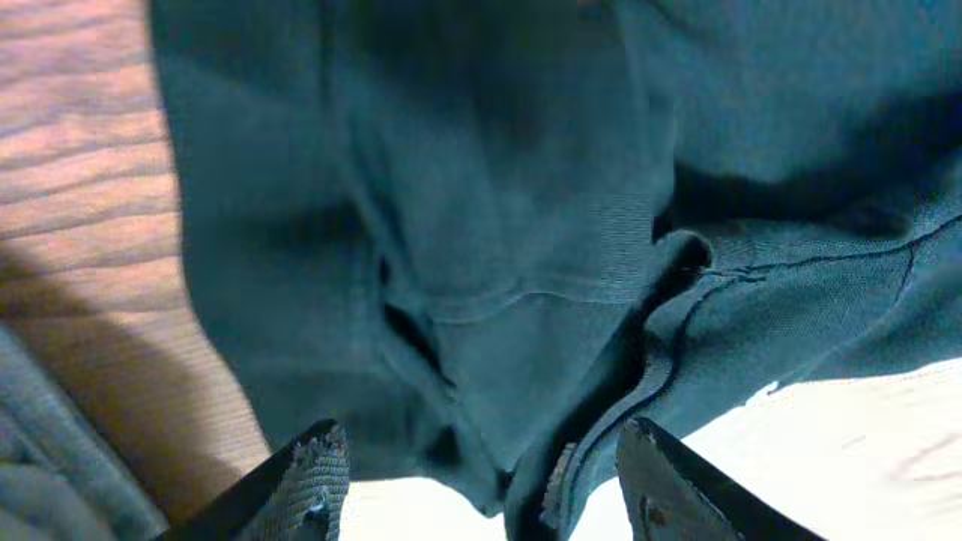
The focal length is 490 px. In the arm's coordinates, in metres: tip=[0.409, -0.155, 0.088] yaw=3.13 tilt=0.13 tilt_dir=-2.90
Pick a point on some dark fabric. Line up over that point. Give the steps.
Dark fabric: pixel (432, 280)
Spot straight below the gripper: (451, 272)
Gap right in the image ~ -0.007 m
Gap up in the image ~ -0.003 m
Image right, in the arm's axes = (cos(yaw), sin(yaw)) = (cos(3.13), sin(3.13)) = (-1.000, 0.012)
Image up, in the arm's axes = (-sin(yaw), cos(yaw)) = (-0.012, -1.000)
Move = gap right * image right + gap up * image up = -0.007 * (-1.000, 0.012) + (-0.003) * (-0.012, -1.000) = (0.007, 0.003) m
New position = tip + move = (0.409, -0.155) + (0.007, 0.003) = (0.416, -0.152) m
Distance to move = sqrt(0.007**2 + 0.003**2) = 0.008 m
Lined up to begin with (within 0.02 m)? 0.008 < 0.02, so yes
